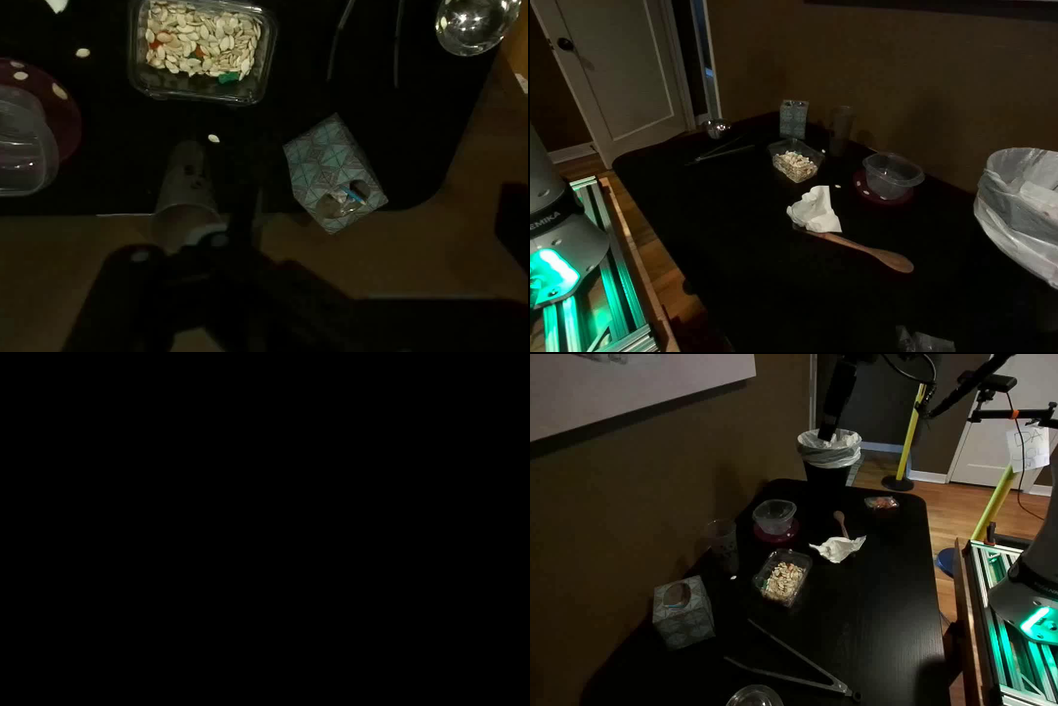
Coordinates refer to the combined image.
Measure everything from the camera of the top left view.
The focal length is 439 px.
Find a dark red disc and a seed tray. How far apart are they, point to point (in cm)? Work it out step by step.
Dark red disc: at (66, 127), depth ≈ 65.9 cm
Seed tray: at (182, 89), depth ≈ 61.5 cm
Offset in the image plane ≈ 19.2 cm
Depth offset = 65.9 − 61.5 = 4.4 cm
Straight-line distance = √(offset in the image plane² + depth offset²) = √(19.2² + 4.4²) = 19.7 cm
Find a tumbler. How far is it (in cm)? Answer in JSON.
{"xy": [184, 183], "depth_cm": 61.0}
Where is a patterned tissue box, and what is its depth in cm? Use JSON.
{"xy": [327, 165], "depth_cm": 66.6}
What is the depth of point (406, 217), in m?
0.875
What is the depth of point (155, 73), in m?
0.609
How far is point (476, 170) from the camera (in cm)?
89.4
